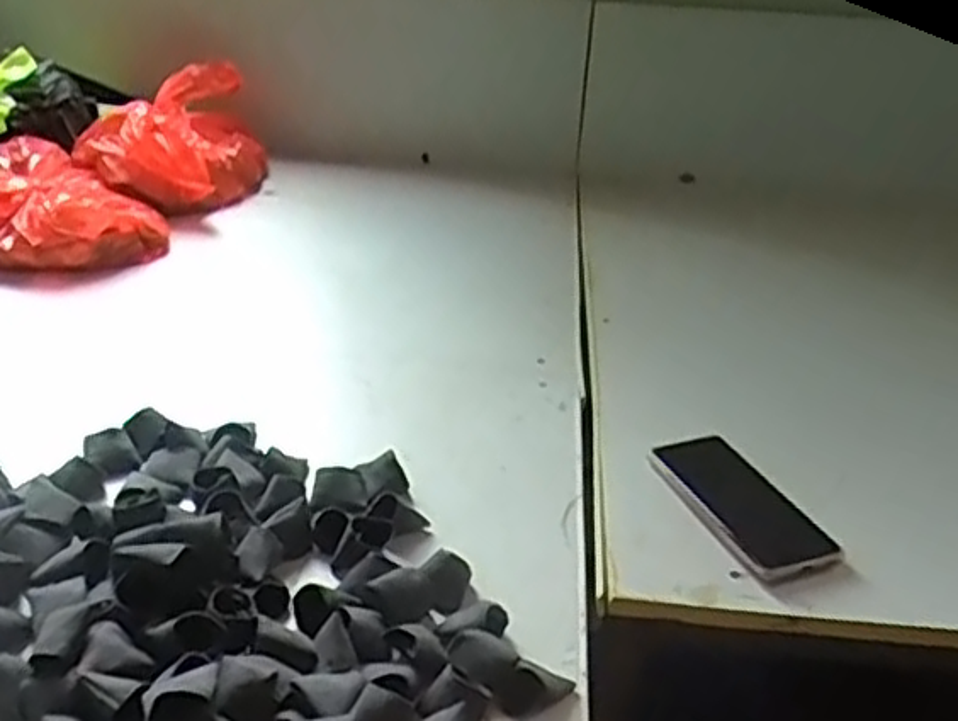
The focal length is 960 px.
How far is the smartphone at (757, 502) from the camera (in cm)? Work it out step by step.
Opposite edges: (670, 443), (810, 570)
Physical span across the line of sight ≈ 14.2 cm
Span in pixels = sqrt((810 - 670)^2 + (570 - 443)^2) = 189 px
Distance from the camera = focal length * physical span / span in pixels = 960 * 14.2 / 189 = 72.1 cm
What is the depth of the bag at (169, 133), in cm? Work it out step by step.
Opposite edges: (72, 157), (268, 158)
Physical span across the line of sight ≈ 24.1 cm
Span in pixels = sqrt((268 - 72)^2 + (158 - 157)^2) = 196 px
Distance from the camera = focal length * physical span / span in pixels = 960 * 24.1 / 196 = 118.0 cm
